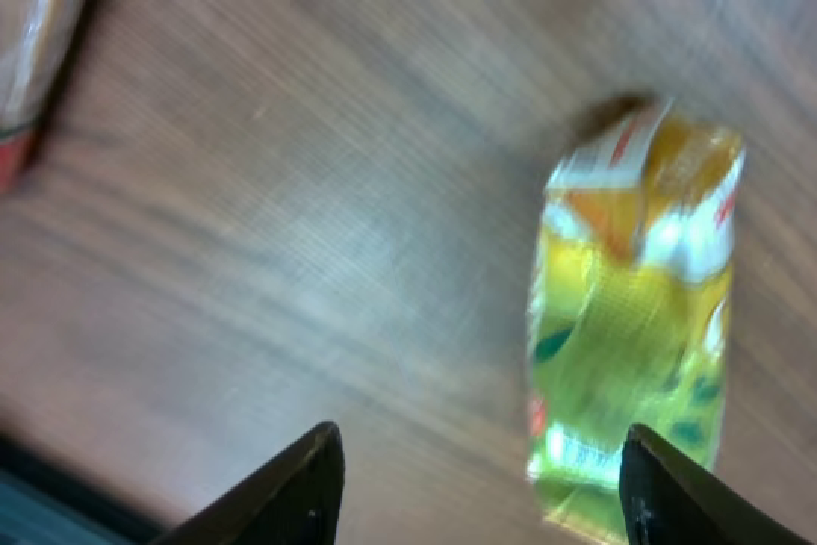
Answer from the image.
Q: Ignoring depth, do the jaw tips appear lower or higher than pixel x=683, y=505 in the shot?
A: higher
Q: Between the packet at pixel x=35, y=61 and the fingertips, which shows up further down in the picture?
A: the fingertips
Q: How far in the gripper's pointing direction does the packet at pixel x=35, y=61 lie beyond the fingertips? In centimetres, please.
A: around 9.1 centimetres
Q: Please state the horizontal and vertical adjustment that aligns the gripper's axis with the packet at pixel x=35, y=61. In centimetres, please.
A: left: 13.7 centimetres, up: 6.7 centimetres
